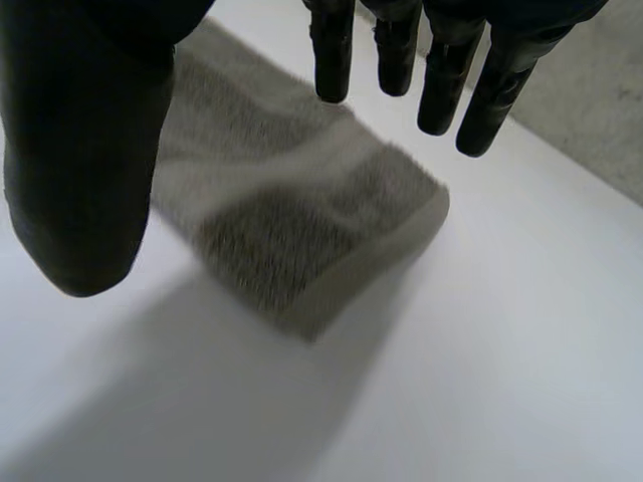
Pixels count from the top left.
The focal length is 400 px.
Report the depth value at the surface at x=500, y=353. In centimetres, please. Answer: About 31.7 centimetres
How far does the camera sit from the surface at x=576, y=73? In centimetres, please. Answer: About 57.0 centimetres
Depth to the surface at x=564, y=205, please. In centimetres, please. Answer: About 50.8 centimetres
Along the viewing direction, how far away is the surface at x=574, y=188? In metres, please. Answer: About 0.547 metres
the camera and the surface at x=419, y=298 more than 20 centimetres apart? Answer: Yes
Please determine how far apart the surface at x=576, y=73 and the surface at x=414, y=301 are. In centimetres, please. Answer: About 48.1 centimetres
